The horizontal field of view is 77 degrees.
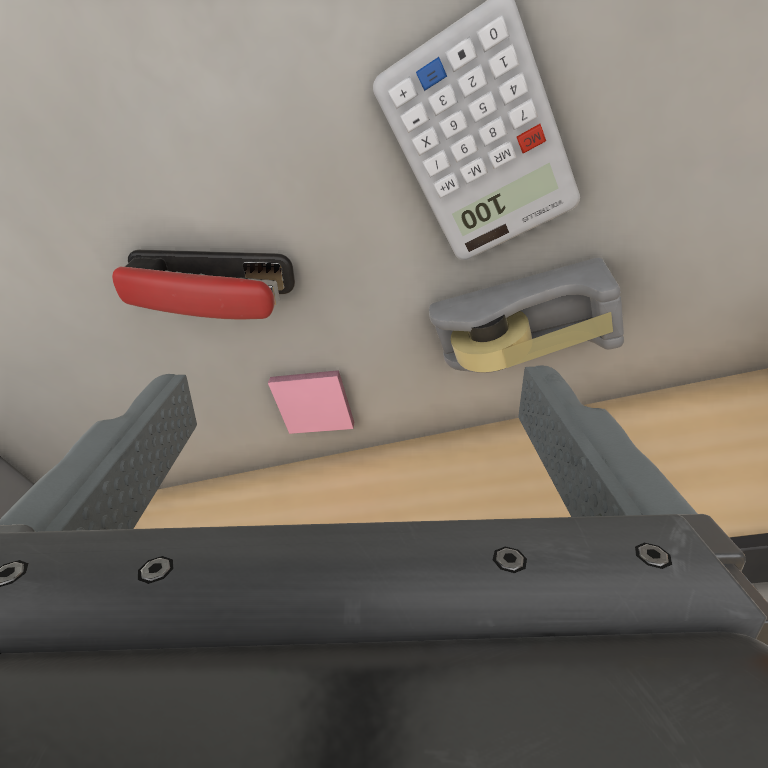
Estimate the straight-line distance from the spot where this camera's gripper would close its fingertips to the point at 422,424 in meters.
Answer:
0.382

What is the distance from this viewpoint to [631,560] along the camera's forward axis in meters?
0.069

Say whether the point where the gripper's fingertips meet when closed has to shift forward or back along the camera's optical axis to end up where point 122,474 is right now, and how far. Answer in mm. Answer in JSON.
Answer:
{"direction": "back", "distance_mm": 46}

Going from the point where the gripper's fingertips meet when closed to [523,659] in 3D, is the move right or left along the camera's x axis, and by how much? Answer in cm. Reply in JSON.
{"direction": "right", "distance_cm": 2.5}

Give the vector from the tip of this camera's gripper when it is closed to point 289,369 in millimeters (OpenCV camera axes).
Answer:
(-90, -19, 341)

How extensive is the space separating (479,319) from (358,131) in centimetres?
16.9

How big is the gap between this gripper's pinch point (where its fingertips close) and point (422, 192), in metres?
0.269

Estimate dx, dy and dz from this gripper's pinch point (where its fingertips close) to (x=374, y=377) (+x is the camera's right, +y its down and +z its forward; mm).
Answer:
(-1, -11, 339)

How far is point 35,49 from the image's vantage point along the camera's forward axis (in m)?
0.339

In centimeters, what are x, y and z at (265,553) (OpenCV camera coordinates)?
(-1.7, 2.5, 7.1)

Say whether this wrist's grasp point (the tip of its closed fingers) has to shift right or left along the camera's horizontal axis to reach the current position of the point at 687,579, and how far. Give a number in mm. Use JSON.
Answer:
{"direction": "right", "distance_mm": 50}

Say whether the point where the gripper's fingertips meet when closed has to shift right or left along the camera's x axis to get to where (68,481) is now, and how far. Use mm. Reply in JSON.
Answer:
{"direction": "left", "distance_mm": 61}

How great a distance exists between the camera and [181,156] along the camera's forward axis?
377mm

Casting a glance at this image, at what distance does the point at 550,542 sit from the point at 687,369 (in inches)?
18.80

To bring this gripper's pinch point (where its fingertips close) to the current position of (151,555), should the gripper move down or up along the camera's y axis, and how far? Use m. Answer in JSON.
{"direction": "down", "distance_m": 0.021}

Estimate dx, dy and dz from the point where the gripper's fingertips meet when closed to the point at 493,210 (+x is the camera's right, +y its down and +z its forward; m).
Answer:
(0.092, -0.136, 0.202)

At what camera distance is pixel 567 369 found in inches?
18.76

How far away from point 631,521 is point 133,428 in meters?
0.118

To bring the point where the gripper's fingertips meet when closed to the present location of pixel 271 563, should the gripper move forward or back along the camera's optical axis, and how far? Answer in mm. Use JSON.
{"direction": "back", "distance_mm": 94}

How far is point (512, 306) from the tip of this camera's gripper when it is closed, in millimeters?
265
